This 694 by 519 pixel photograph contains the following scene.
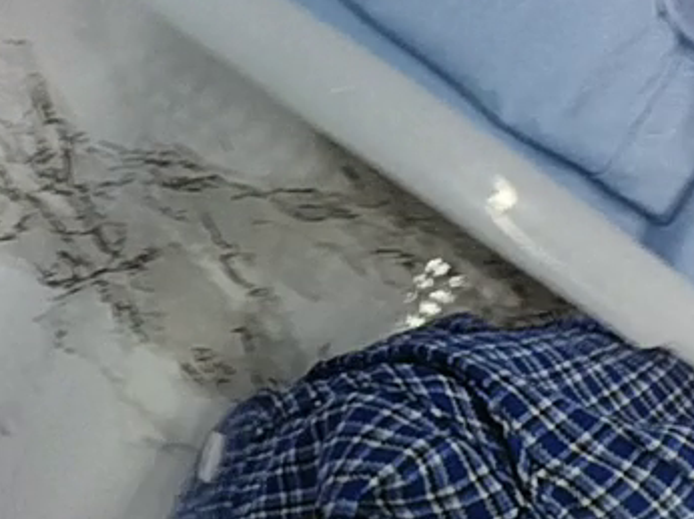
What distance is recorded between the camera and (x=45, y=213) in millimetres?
202

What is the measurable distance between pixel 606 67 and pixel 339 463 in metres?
0.16

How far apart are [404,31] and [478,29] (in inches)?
0.93

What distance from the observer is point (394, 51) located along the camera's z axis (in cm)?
19.6

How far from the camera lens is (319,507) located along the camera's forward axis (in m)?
0.09

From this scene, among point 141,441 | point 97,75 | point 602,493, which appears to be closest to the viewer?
point 602,493

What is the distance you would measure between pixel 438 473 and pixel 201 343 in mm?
117

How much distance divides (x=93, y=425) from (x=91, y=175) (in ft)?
0.26

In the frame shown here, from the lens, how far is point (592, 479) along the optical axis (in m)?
0.11

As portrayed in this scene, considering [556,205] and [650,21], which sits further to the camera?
[650,21]

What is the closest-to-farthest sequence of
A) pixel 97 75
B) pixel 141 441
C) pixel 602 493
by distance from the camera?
1. pixel 602 493
2. pixel 141 441
3. pixel 97 75

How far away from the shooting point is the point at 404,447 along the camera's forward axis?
10.2 cm

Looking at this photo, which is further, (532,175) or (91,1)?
(91,1)

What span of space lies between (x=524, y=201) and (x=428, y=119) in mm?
23

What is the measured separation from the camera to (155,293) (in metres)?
0.20

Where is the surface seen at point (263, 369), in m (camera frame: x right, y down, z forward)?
(-0.025, 0.034, 0.206)

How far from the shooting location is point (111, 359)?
0.20 metres

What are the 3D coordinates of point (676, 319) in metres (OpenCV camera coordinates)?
(0.063, 0.012, 0.119)

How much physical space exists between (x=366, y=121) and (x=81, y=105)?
0.14 metres

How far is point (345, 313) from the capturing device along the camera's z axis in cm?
21.4

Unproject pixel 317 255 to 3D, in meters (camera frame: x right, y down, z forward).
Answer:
(-0.009, -0.001, 0.217)

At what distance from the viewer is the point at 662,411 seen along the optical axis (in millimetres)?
119
